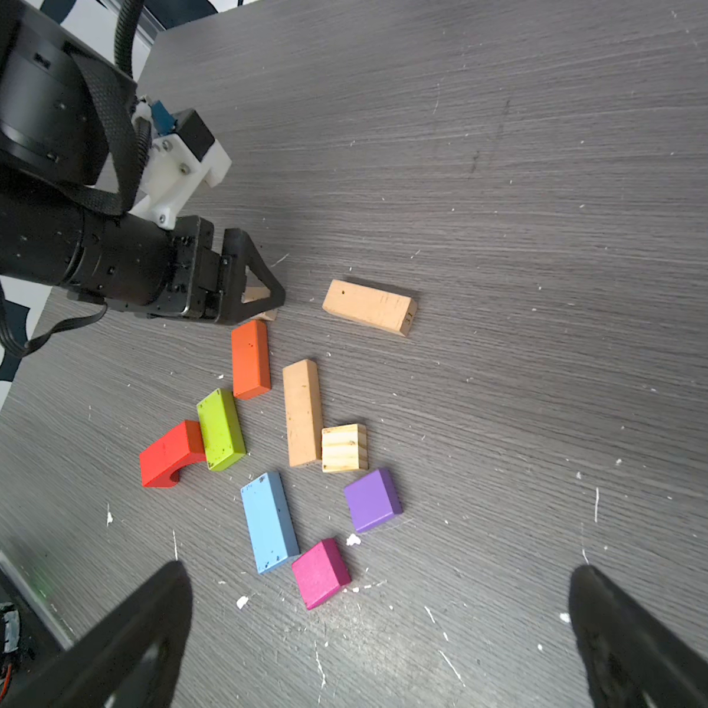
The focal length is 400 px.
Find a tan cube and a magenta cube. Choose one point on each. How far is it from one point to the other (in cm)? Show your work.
Tan cube: at (343, 441), depth ≈ 27.9 cm
Magenta cube: at (319, 569), depth ≈ 26.0 cm
Gap in the image plane ≈ 7.6 cm
Depth gap = 27.9 - 26.0 = 1.9 cm
Distance = sqrt(gap in the image plane^2 + depth gap^2) = sqrt(7.6^2 + 1.9^2) = 7.8 cm
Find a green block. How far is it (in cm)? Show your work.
Position in the image: (225, 448)
Opposite edges: (213, 392), (228, 466)
Size in pixels = sqrt((228 - 213)^2 + (466 - 392)^2) = 76 px
Real size ≈ 6.3 cm
Distance from the camera = focal length * real size / size in pixels = 400 * 6.3 / 76 = 33.2 cm
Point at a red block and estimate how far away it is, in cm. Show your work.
Position in the image: (177, 451)
Opposite edges: (142, 480), (201, 436)
Size in pixels = sqrt((201 - 142)^2 + (480 - 436)^2) = 74 px
Real size ≈ 6.4 cm
Distance from the camera = focal length * real size / size in pixels = 400 * 6.4 / 74 = 34.6 cm
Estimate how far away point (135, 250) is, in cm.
25.0
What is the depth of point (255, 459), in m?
0.33
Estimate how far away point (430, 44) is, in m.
0.36
